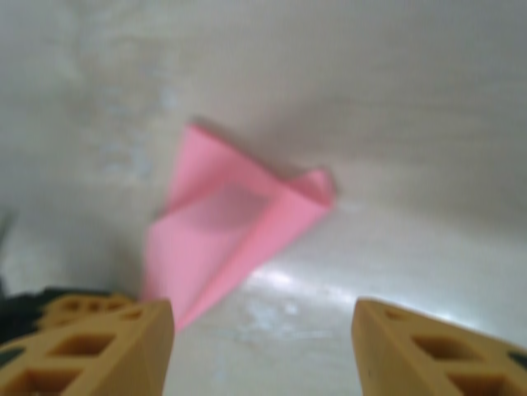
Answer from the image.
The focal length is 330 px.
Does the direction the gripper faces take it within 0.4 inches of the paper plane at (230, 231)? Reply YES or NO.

NO

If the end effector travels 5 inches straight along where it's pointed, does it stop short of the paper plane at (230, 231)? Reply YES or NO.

NO

